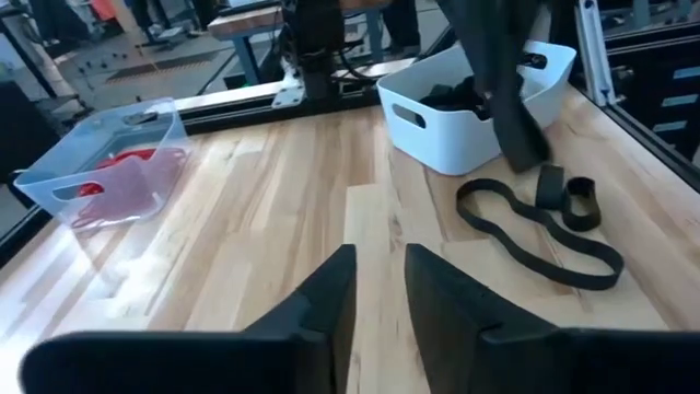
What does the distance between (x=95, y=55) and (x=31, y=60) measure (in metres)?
1.40

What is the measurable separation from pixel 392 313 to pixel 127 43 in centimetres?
623.4

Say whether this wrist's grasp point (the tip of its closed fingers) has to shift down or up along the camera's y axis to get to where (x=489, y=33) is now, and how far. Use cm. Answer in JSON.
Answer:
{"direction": "up", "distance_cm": 8.9}

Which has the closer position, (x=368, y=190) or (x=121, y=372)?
(x=121, y=372)

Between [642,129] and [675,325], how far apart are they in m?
0.25

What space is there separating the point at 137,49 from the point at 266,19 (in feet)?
16.02

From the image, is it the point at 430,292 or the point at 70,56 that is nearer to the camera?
the point at 430,292

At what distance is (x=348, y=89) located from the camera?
0.59 metres

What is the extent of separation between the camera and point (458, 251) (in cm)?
30.6

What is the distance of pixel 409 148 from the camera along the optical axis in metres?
0.42

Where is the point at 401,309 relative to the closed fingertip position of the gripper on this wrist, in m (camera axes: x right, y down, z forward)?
(0.028, 0.065, 0.163)

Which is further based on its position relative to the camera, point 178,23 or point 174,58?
point 178,23

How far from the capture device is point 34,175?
418 millimetres

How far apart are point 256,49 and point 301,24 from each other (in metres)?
1.40

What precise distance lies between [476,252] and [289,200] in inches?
8.35

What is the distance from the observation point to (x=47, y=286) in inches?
14.52

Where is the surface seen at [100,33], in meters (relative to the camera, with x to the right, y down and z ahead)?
(-3.534, -2.333, 4.907)

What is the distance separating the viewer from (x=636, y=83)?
1.700ft

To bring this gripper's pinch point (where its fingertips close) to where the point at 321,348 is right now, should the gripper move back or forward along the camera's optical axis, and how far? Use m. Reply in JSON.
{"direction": "back", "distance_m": 0.065}

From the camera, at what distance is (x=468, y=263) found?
29.4cm

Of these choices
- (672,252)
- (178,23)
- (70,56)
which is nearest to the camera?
(672,252)

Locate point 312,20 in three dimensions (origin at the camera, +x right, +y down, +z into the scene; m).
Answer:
(-0.055, -0.247, 0.484)

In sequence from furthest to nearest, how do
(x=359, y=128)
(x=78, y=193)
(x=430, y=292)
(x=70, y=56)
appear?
(x=70, y=56), (x=359, y=128), (x=78, y=193), (x=430, y=292)

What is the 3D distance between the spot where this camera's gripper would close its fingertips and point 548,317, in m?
0.20

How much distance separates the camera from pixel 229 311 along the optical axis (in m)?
0.30

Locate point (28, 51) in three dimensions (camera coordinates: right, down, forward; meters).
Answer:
(-3.549, -1.623, 3.855)

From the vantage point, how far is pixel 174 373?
0.116 ft
